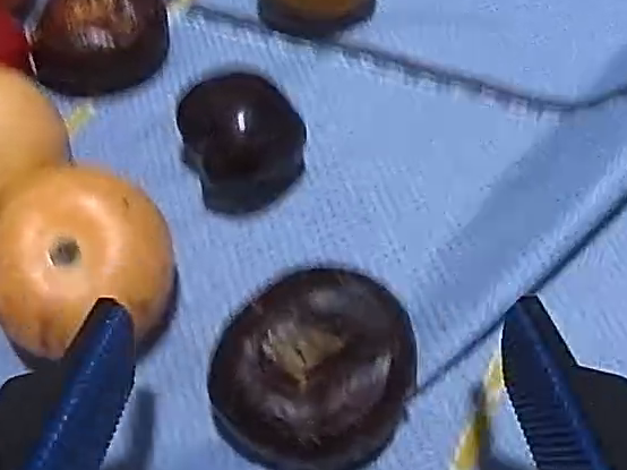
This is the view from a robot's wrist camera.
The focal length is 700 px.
Q: camera to the round dark fruit seen at [314, 369] distance pls
(Unit: cm) Number only.
A: 12.2
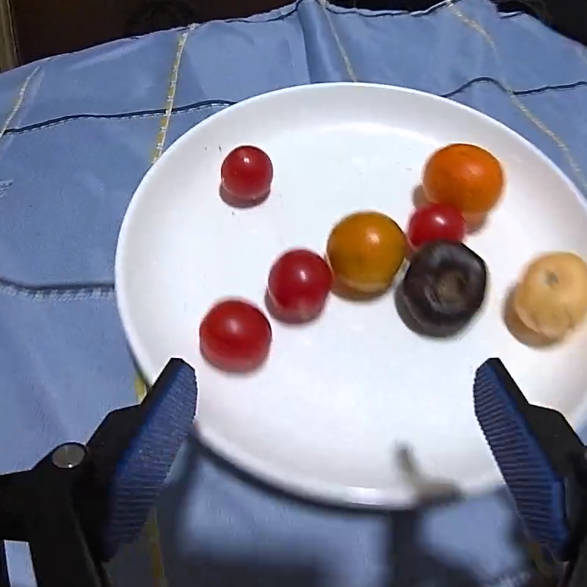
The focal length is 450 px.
Q: camera to the white oval plate distance pls
(Unit: cm) Number only.
A: 19.3
